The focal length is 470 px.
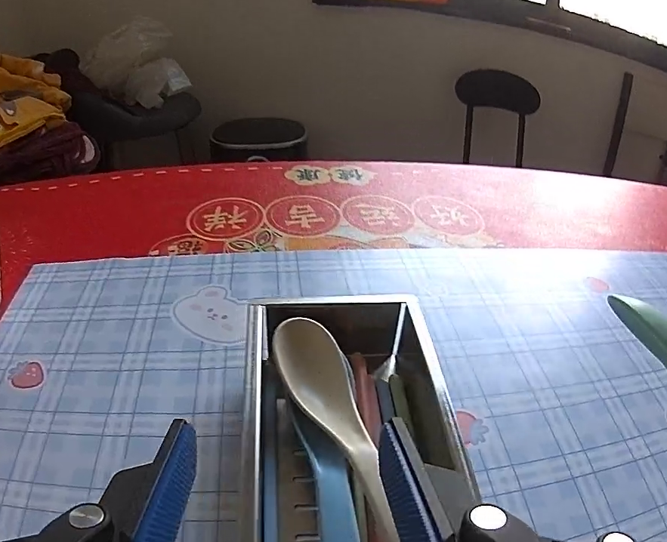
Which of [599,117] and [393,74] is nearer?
[393,74]

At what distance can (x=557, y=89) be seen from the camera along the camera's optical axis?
48.57 inches

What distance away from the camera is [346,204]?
0.456 m

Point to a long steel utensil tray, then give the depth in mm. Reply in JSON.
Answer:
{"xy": [251, 411], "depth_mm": 194}

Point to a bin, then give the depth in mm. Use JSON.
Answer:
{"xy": [257, 139], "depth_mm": 1035}

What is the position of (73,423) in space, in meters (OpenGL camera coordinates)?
(-0.143, -0.084, -0.219)

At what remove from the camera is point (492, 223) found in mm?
448

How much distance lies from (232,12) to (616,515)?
1200mm

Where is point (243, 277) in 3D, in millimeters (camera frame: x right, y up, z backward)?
(-67, -5, -344)

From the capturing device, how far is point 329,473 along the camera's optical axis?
185 mm

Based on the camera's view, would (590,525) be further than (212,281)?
No

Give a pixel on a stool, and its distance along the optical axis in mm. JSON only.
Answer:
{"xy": [495, 97], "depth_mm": 1151}

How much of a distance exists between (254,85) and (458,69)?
55.5cm

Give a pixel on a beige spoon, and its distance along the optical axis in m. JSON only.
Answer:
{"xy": [325, 392], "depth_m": 0.222}

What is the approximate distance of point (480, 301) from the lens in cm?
33.6

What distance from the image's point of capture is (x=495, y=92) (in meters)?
1.143

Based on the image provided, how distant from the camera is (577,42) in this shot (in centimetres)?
116.0

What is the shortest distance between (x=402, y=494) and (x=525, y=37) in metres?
1.389

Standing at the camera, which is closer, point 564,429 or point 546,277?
point 564,429

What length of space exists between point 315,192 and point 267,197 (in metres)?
0.051

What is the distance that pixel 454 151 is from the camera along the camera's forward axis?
129.9 centimetres

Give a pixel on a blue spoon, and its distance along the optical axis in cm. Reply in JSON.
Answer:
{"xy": [337, 516], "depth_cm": 16.7}
